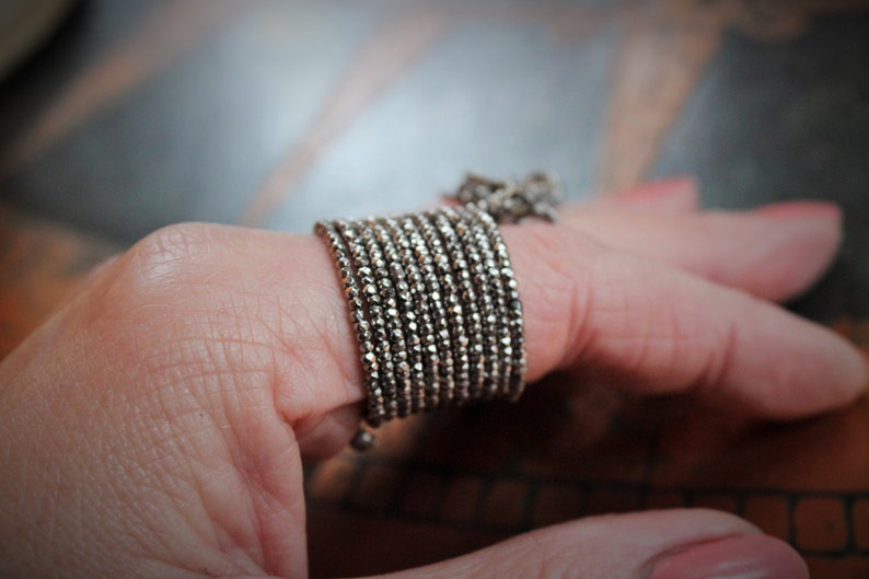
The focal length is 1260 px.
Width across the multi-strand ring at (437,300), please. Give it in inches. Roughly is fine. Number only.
1
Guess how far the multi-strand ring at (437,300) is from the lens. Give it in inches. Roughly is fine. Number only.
5
